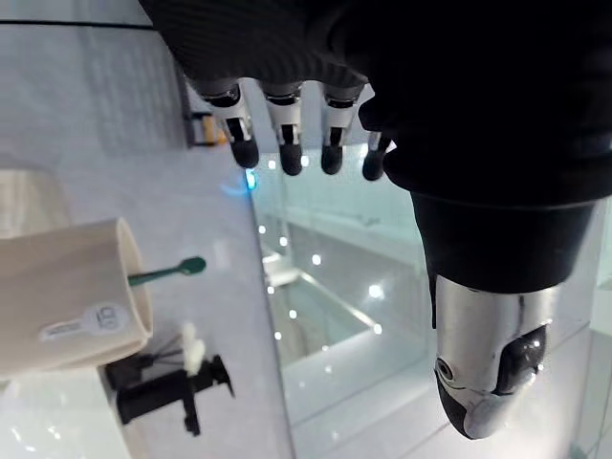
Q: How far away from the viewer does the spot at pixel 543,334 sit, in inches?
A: 2.5
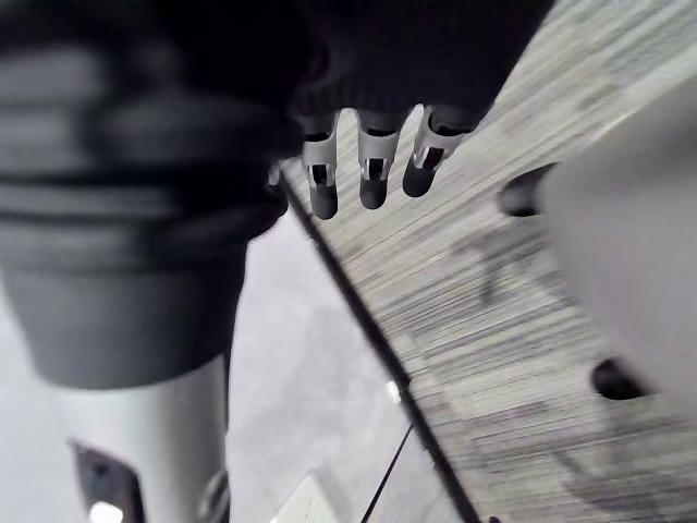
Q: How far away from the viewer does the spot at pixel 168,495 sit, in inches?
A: 2.5
